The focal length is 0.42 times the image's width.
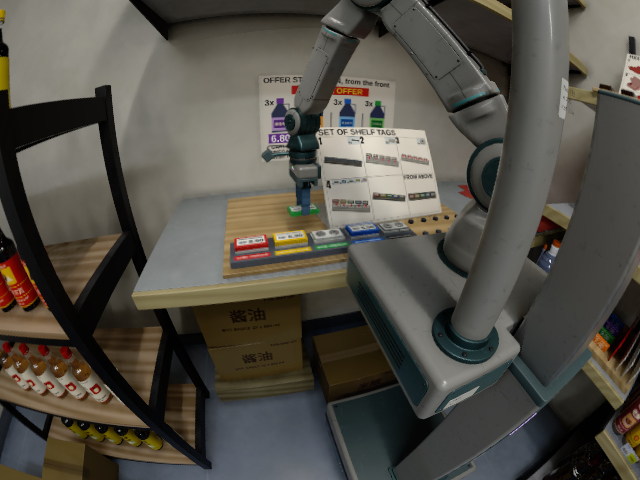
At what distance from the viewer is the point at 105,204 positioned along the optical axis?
0.91 m

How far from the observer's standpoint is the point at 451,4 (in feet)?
1.70

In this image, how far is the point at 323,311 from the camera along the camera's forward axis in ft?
4.95

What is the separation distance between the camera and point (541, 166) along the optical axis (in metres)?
0.15

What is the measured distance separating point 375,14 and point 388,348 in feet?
1.84

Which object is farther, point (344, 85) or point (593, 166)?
point (344, 85)

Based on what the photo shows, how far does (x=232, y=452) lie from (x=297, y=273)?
3.125 ft

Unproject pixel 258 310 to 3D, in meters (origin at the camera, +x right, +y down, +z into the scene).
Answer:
(-0.218, 0.250, 0.921)

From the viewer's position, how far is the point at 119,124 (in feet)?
2.58

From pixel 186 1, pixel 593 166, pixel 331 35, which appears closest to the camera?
pixel 593 166

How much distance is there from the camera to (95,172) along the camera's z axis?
83.6 cm

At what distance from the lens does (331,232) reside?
66.7cm

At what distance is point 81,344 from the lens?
34.4cm

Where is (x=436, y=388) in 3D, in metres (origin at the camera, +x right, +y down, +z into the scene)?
(0.120, 0.153, 0.232)

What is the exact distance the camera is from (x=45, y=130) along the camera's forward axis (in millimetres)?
264

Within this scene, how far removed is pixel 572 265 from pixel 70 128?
0.82 metres

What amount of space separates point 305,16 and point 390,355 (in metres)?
1.10

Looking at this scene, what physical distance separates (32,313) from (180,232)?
0.51 meters

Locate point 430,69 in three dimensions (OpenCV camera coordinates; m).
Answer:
(0.167, -0.258, 0.329)

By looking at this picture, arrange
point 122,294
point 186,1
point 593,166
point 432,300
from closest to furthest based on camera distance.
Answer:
point 593,166 → point 432,300 → point 186,1 → point 122,294

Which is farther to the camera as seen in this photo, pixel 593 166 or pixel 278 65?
pixel 278 65

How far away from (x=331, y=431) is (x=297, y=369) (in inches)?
14.18

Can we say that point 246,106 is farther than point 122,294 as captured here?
No
